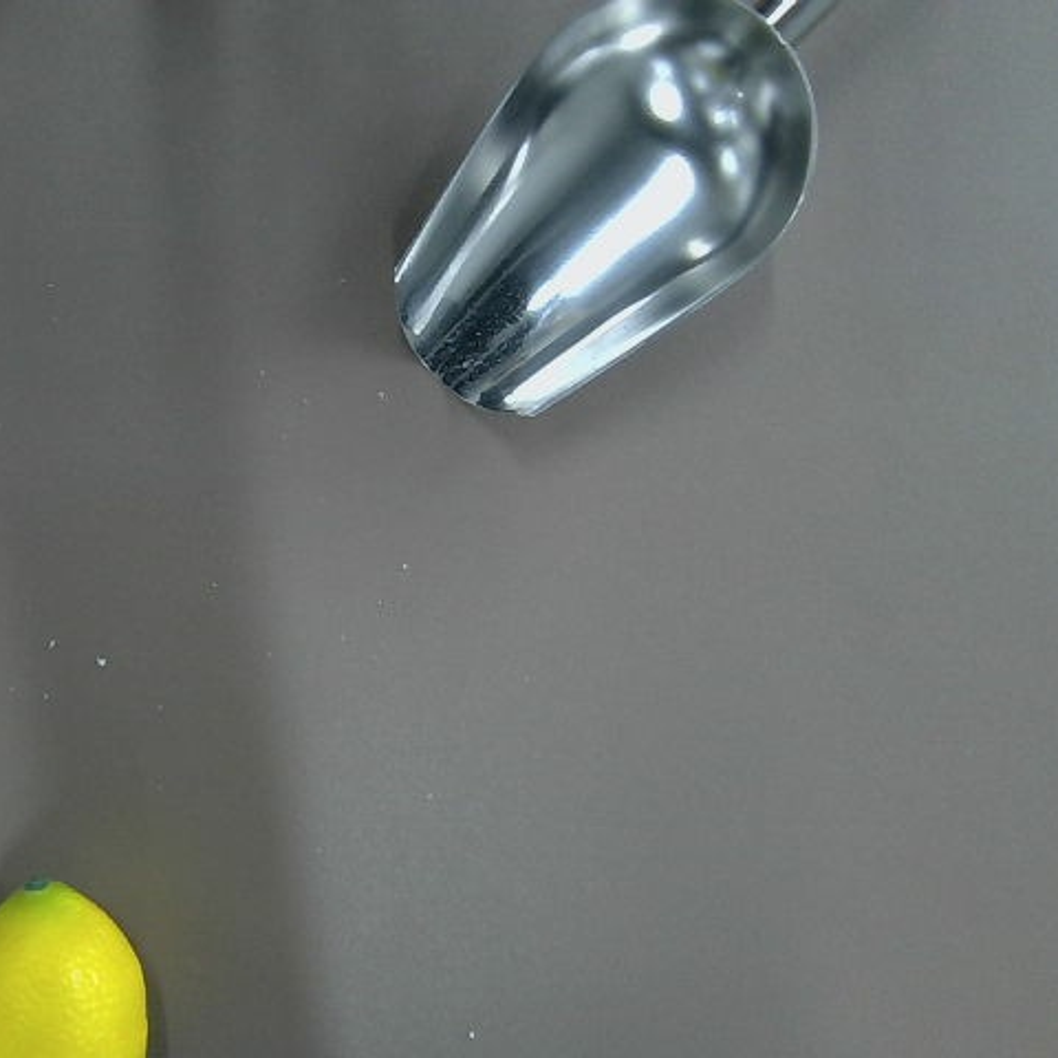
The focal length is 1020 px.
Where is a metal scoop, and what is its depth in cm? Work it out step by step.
Position in the image: (620, 210)
Edge pixels: (518, 83), (734, 281)
Span in the image = sqrt((734 - 518)^2 + (281 - 83)^2) = 293 px
Physical span ≈ 9.5 cm
Depth = focal length * physical span / span in the image = 1020 * 9.5 / 293 = 33.1 cm
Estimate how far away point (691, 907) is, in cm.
38.1
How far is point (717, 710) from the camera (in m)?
0.375
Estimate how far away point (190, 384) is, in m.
0.371
